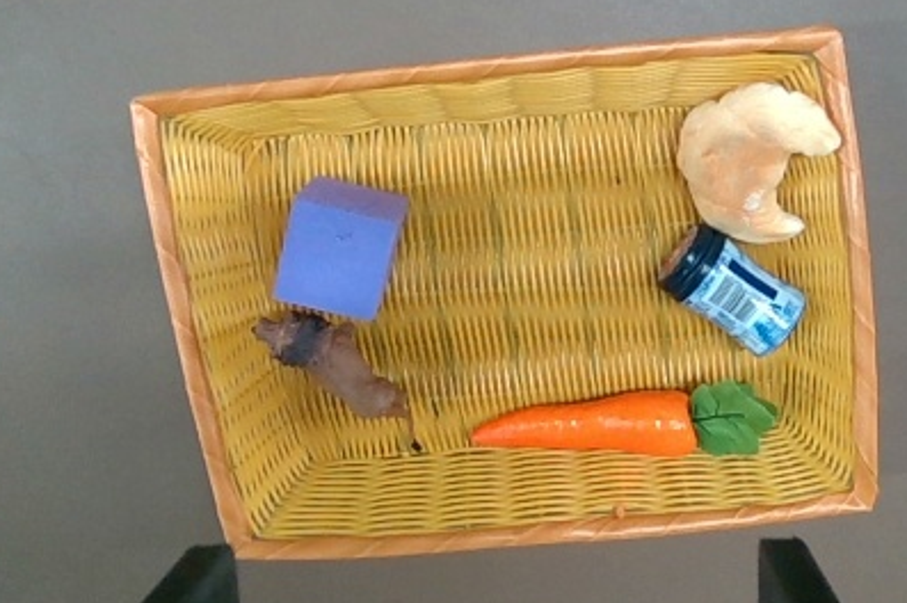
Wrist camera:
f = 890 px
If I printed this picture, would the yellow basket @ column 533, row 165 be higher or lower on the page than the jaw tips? The yellow basket @ column 533, row 165 is higher in the picture.
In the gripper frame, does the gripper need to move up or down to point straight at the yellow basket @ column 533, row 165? Move the gripper up.
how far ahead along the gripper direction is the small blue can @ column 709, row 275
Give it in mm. Approx. 353 mm.
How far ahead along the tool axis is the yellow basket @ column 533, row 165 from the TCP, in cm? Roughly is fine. 39 cm more.
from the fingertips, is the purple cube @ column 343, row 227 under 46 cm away Yes.
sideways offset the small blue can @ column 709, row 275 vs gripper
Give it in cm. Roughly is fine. 10 cm to the right.
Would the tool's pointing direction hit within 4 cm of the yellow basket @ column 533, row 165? No.
